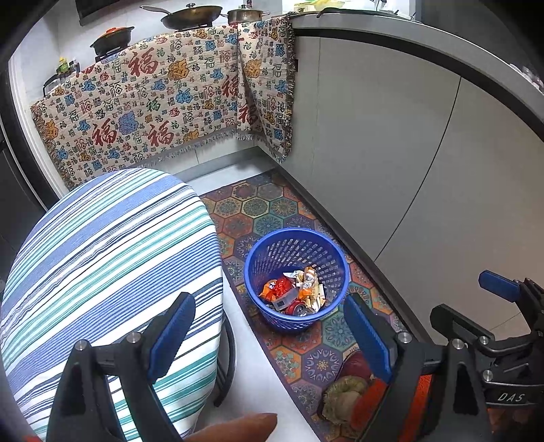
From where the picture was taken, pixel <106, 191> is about 15.3 inches away.
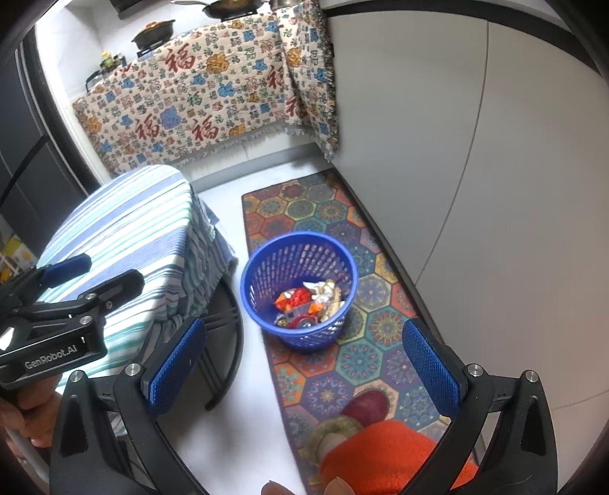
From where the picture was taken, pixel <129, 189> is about 20.6 inches away.
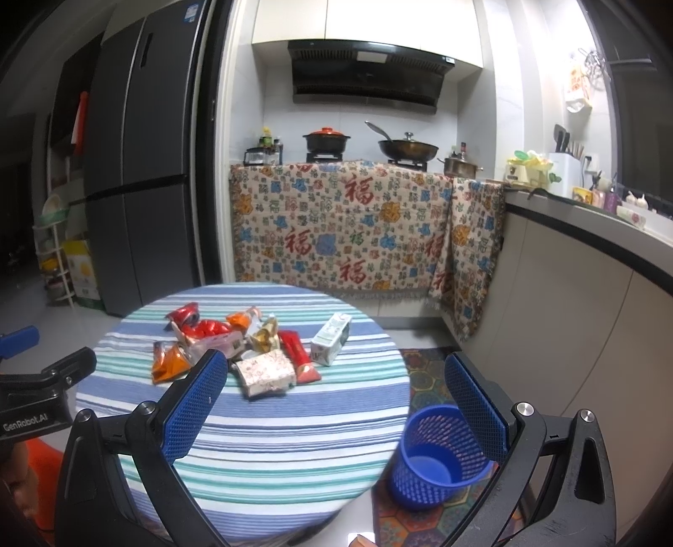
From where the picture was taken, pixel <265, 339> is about 18.2 inches away.
